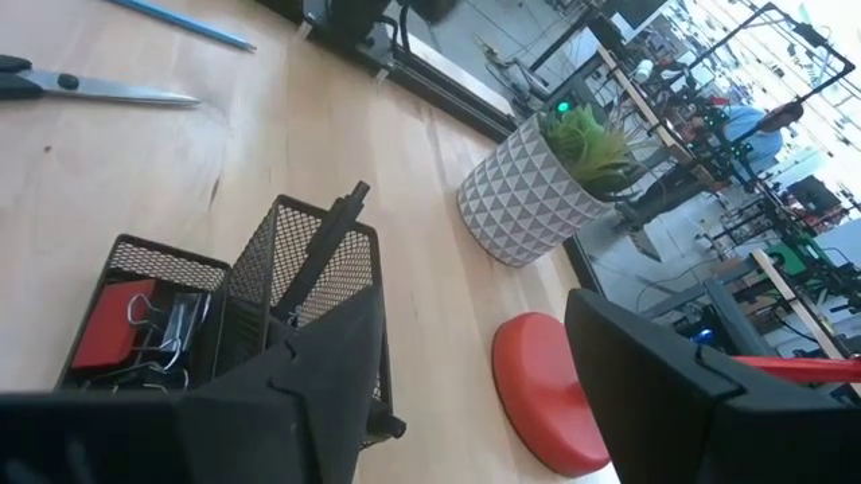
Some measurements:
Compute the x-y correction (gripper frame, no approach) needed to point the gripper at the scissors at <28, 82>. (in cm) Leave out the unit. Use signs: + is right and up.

[-23.6, 5.3]

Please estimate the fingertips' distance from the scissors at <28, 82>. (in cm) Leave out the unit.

29.1

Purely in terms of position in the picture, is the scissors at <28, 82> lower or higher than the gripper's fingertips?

higher

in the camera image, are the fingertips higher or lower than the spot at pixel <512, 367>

higher

